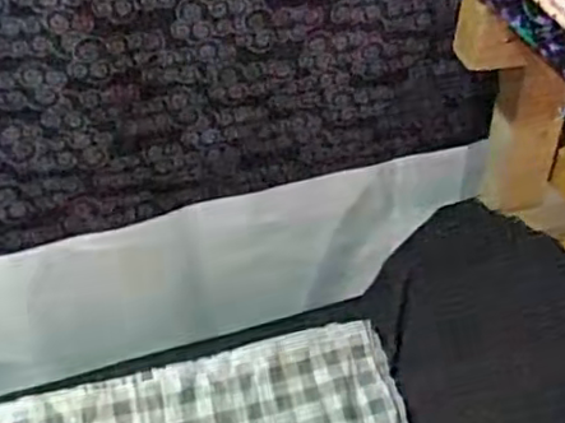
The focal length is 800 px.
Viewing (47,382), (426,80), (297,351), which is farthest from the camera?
(47,382)

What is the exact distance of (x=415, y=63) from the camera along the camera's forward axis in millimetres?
737

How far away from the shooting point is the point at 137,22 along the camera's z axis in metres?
0.622

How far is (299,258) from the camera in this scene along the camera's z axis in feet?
2.748

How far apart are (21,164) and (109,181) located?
0.244 feet

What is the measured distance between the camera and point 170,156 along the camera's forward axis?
71.7 cm

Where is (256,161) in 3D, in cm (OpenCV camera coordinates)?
(-2.2, -4.8, 75.2)

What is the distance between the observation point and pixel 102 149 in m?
0.688

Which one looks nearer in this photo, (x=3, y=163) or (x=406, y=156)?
(x=3, y=163)

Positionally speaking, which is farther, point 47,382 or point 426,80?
point 47,382

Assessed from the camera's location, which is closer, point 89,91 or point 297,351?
point 297,351

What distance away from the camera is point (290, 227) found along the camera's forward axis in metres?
0.828

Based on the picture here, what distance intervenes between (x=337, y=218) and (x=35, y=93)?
1.082 feet

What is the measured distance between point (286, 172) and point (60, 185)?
0.205m

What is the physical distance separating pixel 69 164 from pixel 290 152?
0.198 metres

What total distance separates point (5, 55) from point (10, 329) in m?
0.337

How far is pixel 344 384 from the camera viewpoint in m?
0.568

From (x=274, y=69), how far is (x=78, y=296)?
320mm

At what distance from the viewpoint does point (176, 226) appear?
82.5 cm

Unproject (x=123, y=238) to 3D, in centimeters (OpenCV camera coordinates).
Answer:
(-15.7, 2.6, 83.0)

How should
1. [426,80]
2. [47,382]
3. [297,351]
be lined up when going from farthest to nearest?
[47,382], [426,80], [297,351]

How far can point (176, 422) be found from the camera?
0.547m

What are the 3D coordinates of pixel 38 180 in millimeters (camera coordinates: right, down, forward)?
(-197, -27, 682)
